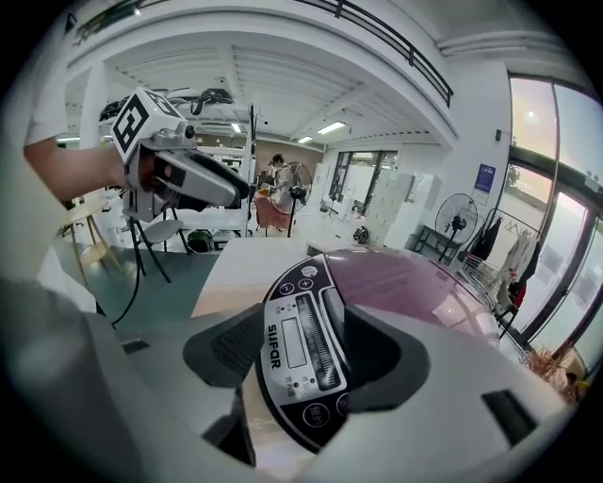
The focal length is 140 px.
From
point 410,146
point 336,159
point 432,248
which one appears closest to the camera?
point 432,248

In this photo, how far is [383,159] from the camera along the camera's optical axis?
3575 millimetres

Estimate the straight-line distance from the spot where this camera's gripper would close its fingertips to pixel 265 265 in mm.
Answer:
389

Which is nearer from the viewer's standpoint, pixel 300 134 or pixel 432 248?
pixel 432 248

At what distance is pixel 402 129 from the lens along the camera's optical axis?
241.1cm

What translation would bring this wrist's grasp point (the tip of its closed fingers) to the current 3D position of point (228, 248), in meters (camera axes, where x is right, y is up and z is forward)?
(-0.285, 0.012, 0.419)

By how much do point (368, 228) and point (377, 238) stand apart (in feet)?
1.218

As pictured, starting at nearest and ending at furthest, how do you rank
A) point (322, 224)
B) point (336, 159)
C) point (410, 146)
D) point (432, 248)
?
1. point (432, 248)
2. point (410, 146)
3. point (322, 224)
4. point (336, 159)

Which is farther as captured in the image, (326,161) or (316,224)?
(326,161)

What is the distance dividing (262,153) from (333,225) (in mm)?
4076

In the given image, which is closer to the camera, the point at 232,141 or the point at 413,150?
the point at 413,150

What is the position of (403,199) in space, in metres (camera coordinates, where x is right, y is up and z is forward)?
(2.068, 0.787, 2.507)

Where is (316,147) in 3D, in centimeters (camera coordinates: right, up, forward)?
(56.0, 371.6, 528.0)

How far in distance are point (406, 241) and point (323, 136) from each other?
4.542 m

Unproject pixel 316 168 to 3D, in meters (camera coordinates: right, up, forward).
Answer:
(0.587, 3.001, 5.770)

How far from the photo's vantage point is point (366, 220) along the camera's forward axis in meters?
3.491

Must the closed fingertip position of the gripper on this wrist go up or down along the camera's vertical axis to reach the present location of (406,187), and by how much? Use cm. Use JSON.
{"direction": "up", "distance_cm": 108.1}

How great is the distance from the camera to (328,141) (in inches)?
197.48

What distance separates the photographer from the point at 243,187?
0.606ft

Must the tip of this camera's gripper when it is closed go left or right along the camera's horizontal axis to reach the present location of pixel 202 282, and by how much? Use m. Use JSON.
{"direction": "left", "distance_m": 0.941}

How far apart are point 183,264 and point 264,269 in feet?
4.708

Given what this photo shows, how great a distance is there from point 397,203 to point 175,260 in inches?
150.52

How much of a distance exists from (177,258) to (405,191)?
3.891 meters

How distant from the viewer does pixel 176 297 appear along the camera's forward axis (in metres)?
0.923

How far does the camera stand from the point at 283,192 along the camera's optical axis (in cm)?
208.8

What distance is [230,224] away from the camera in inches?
60.51

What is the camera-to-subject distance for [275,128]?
4668 mm
